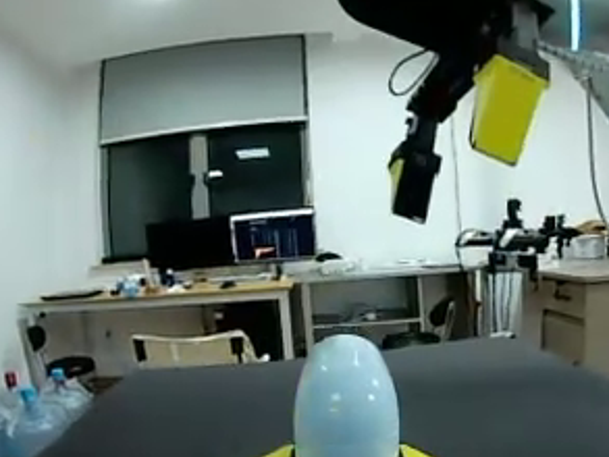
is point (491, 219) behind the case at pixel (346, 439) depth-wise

yes

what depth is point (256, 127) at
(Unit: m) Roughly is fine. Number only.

3.1

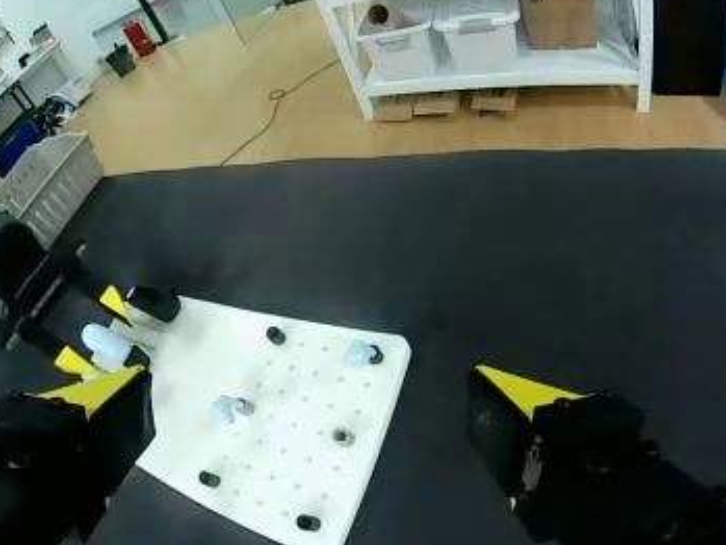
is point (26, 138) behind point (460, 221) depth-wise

yes

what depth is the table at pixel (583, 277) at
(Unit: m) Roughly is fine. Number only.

0.3

